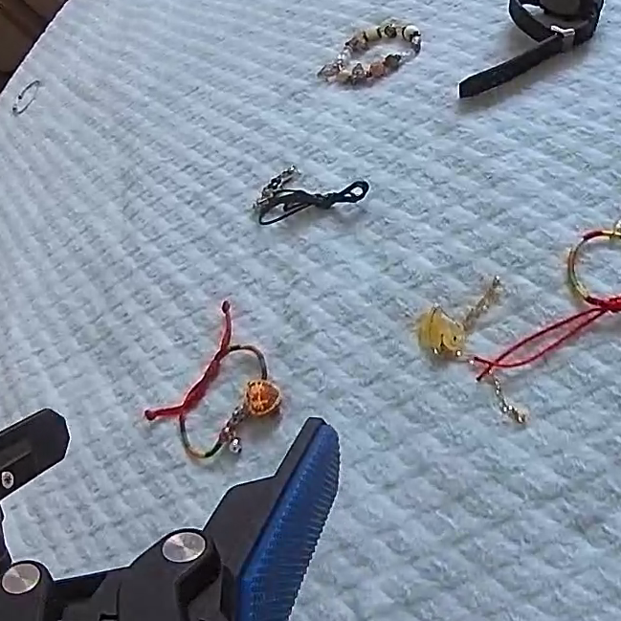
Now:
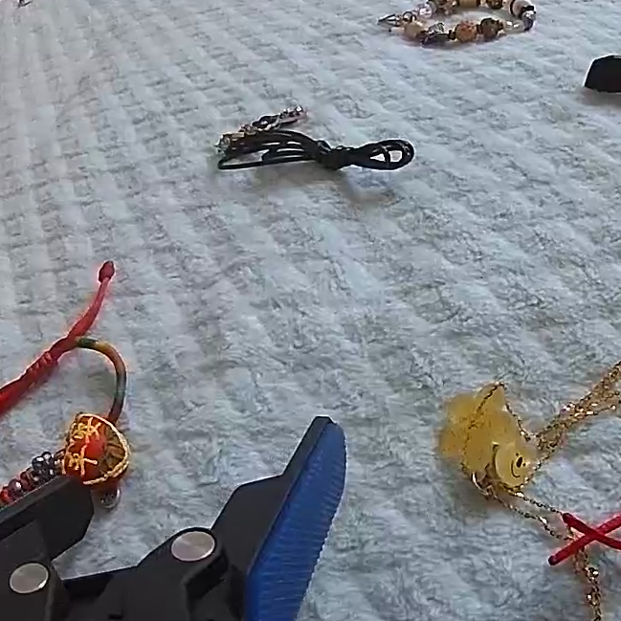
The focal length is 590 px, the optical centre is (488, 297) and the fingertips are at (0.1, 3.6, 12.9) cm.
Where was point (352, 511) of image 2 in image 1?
[389, 380]
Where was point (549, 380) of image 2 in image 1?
[463, 295]
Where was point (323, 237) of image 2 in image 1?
[336, 251]
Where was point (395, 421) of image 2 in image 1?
[397, 334]
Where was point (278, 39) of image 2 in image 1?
[255, 108]
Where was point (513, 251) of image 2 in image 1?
[433, 231]
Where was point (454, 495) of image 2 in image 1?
[430, 361]
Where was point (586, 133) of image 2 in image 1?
[463, 139]
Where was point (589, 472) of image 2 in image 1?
[489, 335]
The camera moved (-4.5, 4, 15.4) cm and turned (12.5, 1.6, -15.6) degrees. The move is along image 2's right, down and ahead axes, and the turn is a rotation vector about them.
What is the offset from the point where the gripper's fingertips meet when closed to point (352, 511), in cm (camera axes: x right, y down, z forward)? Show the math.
Same point in image 1: (389, 380)
Lens distortion: too large to triangulate
Depth by eye ≈ 12.4 cm
Right of the camera ≈ -3.1 cm
Down from the camera ≈ 4.8 cm
Offset = (right, down, depth) - fingertips = (-3.1, 4.8, 12.4) - (0.1, 3.6, 12.9) = (-3.2, 1.2, -0.5) cm
If I closed now, would that point be between the fingertips? maybe
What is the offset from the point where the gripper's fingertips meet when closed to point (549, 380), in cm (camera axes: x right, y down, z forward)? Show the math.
Same point in image 1: (463, 295)
Lens distortion: small
Without the rotation = (463, 295) rotated by (-12.5, -1.6, 15.6) degrees = (430, 415)
Disparity in x = 430 - 549 = -119 px
Pixels from centre = 430 - 488 = -58 px
Depth = (focal length · move right - pixels from centre · move ahead) / disparity = (590 · (-4.5) - (-58) · 15.4) / (-119) = (-2655 - (-893.2)) / (-119) = -1761.8 / (-119) = 14.8 cm
Right of the camera = (x - centre x) · depth / focal length = (549 - 488) · 14.8 / 590 = 1.5 cm
Down from the camera = (y - centre y) · depth / focal length = (380 - 297) · 14.8 / 590 = 2.1 cm
Offset = (right, down, depth) - fingertips = (1.5, 2.1, 14.8) - (0.1, 3.6, 12.9) = (1.4, -1.5, 1.9) cm
If I closed now, would that point be between the fingertips? no
